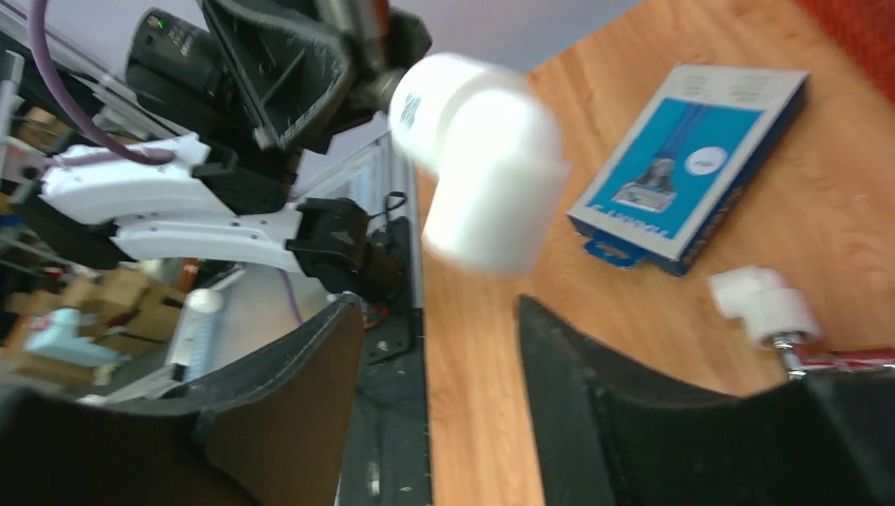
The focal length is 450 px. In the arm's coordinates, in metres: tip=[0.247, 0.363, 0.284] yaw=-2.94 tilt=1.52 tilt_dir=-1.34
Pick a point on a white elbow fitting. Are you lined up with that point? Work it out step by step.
White elbow fitting: at (754, 294)
Spot straight below the gripper: (641, 457)
Offset right in the picture ≈ 0.106 m
Offset up in the picture ≈ 0.083 m
Picture right, in the arm's axes = (cos(yaw), sin(yaw)) = (cos(-2.94), sin(-2.94)) = (-0.980, -0.200)
Picture up, in the arm's axes = (-sin(yaw), cos(yaw)) = (0.200, -0.980)
Move = offset right * picture right + offset up * picture up = 0.106 * (-0.980, -0.200) + 0.083 * (0.200, -0.980) = (-0.087, -0.103) m
New position = tip + move = (0.247, 0.363) + (-0.087, -0.103) = (0.160, 0.260) m
Length of the move = sqrt((-0.087)^2 + (-0.103)^2) = 0.135 m
Lined up (within 0.02 m)? 0.135 >= 0.02, so no
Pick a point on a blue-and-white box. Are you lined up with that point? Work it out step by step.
Blue-and-white box: at (650, 210)
Spot straight below the gripper: (641, 457)
Offset right in the picture ≈ 0.064 m
Offset up in the picture ≈ 0.182 m
Picture right, in the arm's axes = (cos(yaw), sin(yaw)) = (cos(-2.94), sin(-2.94)) = (-0.980, -0.200)
Picture up, in the arm's axes = (-sin(yaw), cos(yaw)) = (0.200, -0.980)
Move = offset right * picture right + offset up * picture up = 0.064 * (-0.980, -0.200) + 0.182 * (0.200, -0.980) = (-0.026, -0.191) m
New position = tip + move = (0.247, 0.363) + (-0.026, -0.191) = (0.221, 0.172) m
Length of the move = sqrt((-0.026)^2 + (-0.191)^2) = 0.193 m
Lined up (within 0.02 m)? 0.193 >= 0.02, so no
